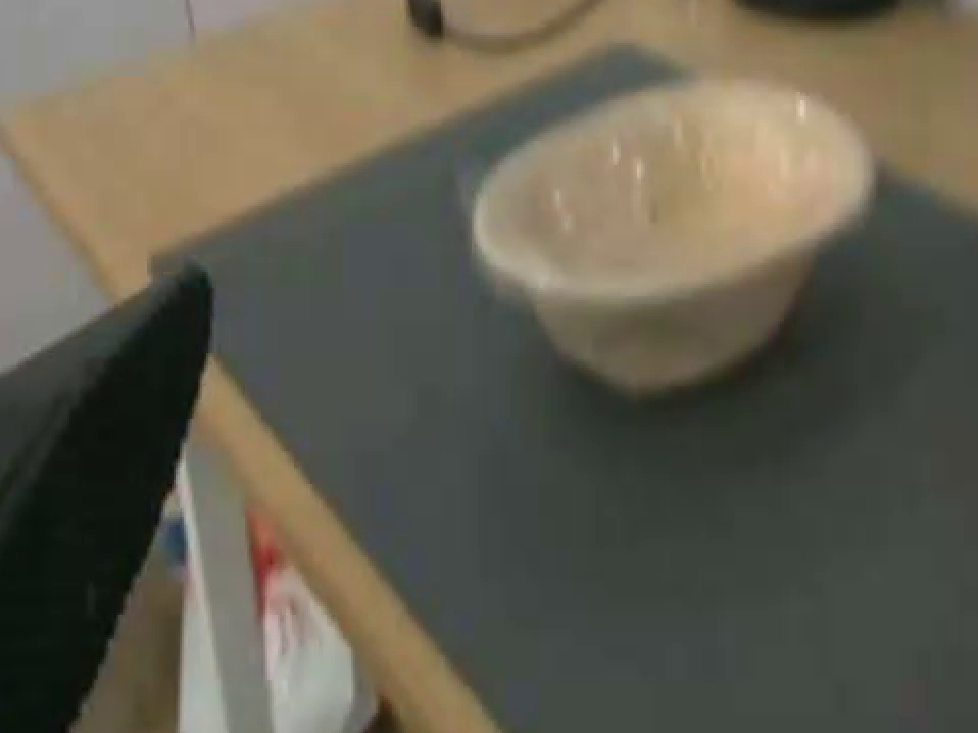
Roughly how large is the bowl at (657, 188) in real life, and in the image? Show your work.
Real span: about 14.1 cm
Edges: (582, 111), (786, 321)
Span in the image = sqrt((786 - 582)^2 + (321 - 111)^2) = 293 px
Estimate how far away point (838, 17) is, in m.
0.820
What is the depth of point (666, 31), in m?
0.810
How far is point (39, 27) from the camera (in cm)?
121.5
